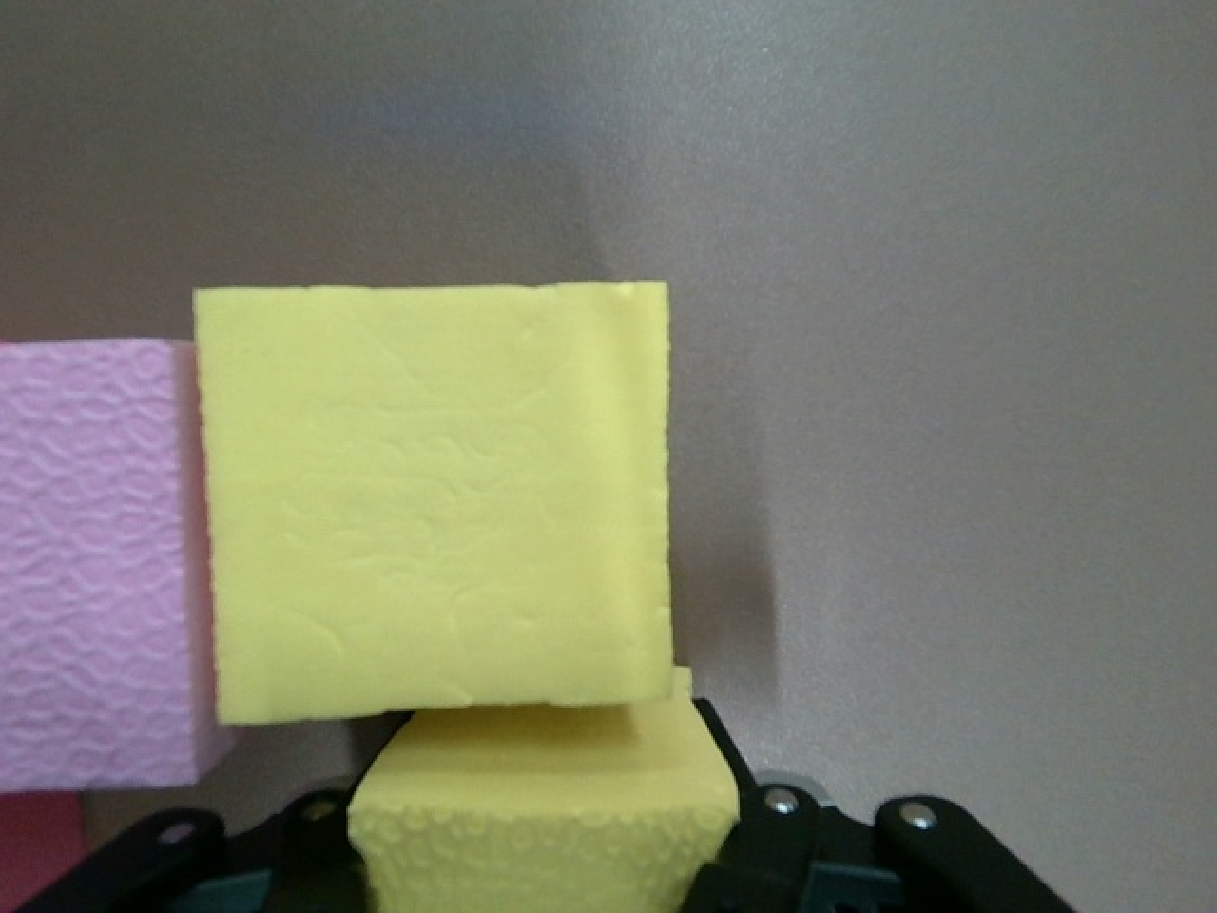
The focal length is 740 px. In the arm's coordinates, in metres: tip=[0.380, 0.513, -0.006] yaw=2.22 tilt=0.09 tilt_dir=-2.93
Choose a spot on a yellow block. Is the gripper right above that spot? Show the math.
Yellow block: pixel (504, 809)
Going straight down, the gripper lands at: (564, 727)
Error right in the image ~ -0.007 m
Error up in the image ~ 0.015 m (measured parallel to the ground, though from here the point appears below the landing spot)
Image right, in the arm's axes = (cos(yaw), sin(yaw)) = (cos(2.22), sin(2.22)) = (-0.605, 0.797)
Image up, in the arm's axes = (-sin(yaw), cos(yaw)) = (-0.797, -0.605)
Move = error right * image right + error up * image up = -0.007 * (-0.605, 0.797) + 0.015 * (-0.797, -0.605) = (-0.008, -0.015) m
New position = tip + move = (0.380, 0.513) + (-0.008, -0.015) = (0.372, 0.498) m
Length of the move = sqrt((-0.008)**2 + (-0.015)**2) = 0.017 m
Lined up (within 0.02 m)? 0.017 < 0.02, so yes
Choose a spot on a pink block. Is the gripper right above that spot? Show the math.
Pink block: pixel (40, 822)
Going straight down, the gripper lands at: (564, 727)
Error right in the image ~ -0.107 m
Error up in the image ~ -0.013 m
Image right, in the arm's axes = (cos(yaw), sin(yaw)) = (cos(2.22), sin(2.22)) = (-0.605, 0.797)
Image up, in the arm's axes = (-sin(yaw), cos(yaw)) = (-0.797, -0.605)
Move = error right * image right + error up * image up = -0.107 * (-0.605, 0.797) + (-0.013) * (-0.797, -0.605) = (0.075, -0.077) m
New position = tip + move = (0.380, 0.513) + (0.075, -0.077) = (0.455, 0.436) m
Length of the move = sqrt(0.075**2 + (-0.077)**2) = 0.107 m
Lined up (within 0.02 m)? 0.107 >= 0.02, so no
